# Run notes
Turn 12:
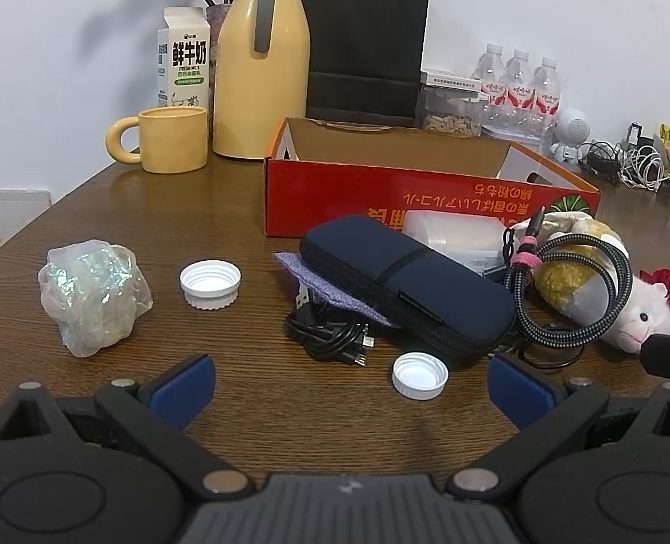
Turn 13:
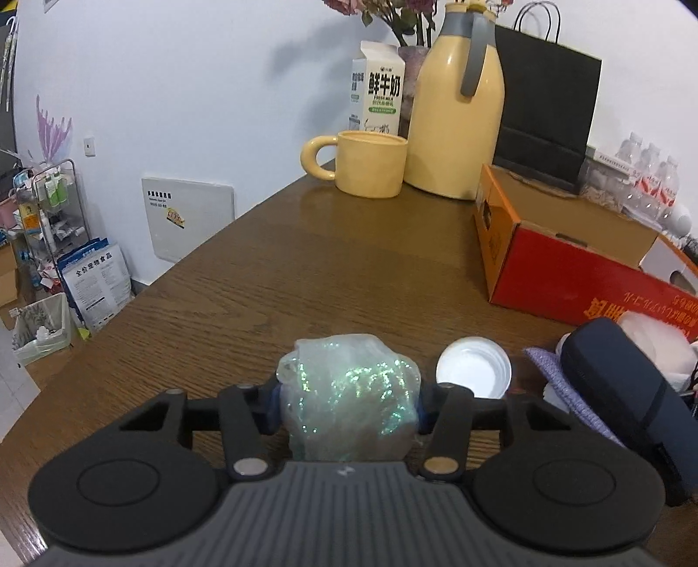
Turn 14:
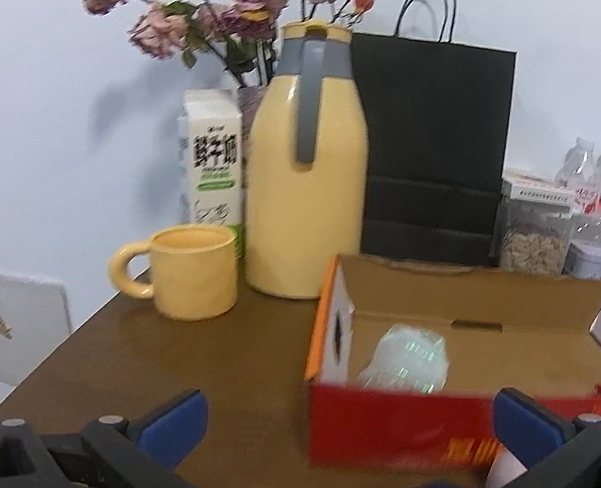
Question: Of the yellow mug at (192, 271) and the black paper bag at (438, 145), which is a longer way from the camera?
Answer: black paper bag

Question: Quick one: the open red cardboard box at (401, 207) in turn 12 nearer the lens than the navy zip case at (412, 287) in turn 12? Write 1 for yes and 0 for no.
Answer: 0

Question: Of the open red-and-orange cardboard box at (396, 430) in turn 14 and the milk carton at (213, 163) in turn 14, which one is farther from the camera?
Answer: milk carton

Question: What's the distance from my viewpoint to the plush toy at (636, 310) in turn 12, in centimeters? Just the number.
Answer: 23.3

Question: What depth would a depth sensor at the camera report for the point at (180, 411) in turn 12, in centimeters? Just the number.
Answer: 11.4

